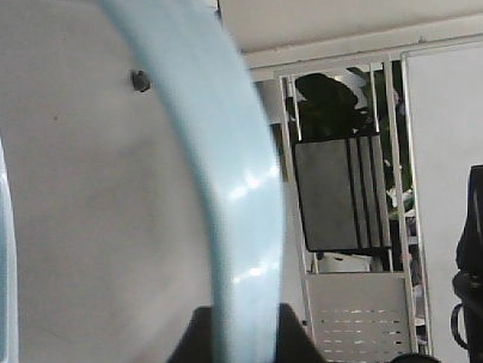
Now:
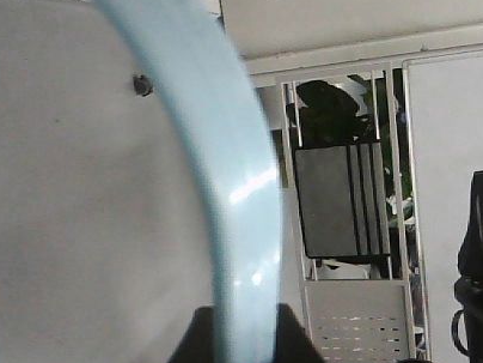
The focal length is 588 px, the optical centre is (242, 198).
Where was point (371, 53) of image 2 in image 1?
[369, 45]
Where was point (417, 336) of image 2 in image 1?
[419, 328]
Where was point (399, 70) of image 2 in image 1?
[398, 61]
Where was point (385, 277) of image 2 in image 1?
[386, 269]
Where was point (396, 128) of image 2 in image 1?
[395, 121]
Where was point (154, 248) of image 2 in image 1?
[155, 244]
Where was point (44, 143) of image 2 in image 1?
[43, 140]
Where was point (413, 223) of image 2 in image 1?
[413, 215]
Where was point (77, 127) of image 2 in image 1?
[75, 124]
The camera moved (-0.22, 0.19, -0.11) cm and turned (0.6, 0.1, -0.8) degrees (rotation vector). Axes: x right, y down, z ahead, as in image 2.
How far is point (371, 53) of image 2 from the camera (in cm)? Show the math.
Match in image 1: (369, 45)
Lens distortion: small
With the camera's turn undone = (369, 45) rotated by (-0.6, -0.1, 0.8) degrees = (370, 53)
Disparity in x = 370 − 371 = -1 px, too small to triangulate
Depth ≈ 217.8 cm
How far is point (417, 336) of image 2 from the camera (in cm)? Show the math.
Match in image 1: (419, 328)
Lens distortion: small
With the camera's turn undone = (419, 328) rotated by (-0.6, -0.1, 0.8) degrees = (416, 337)
Disparity in x = 416 − 417 = -1 px, too small to triangulate
Depth ≈ 204.7 cm
